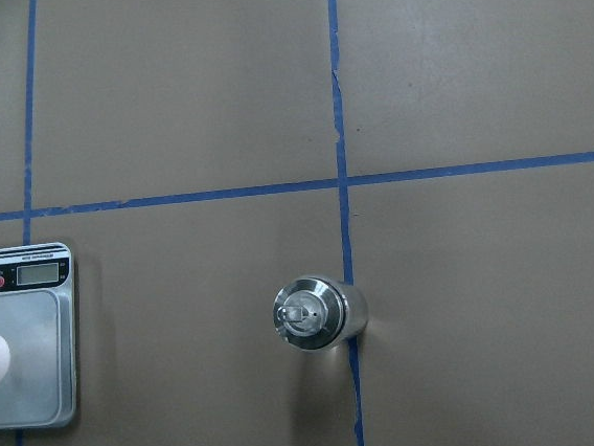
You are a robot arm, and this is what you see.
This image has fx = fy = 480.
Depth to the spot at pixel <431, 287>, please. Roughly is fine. ~49 centimeters.
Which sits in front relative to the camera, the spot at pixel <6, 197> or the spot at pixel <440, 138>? The spot at pixel <440, 138>.
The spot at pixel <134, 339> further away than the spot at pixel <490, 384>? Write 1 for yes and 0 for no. 1
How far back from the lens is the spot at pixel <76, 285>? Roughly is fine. ~58 centimeters.
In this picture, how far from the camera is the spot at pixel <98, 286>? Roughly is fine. ~57 centimeters.
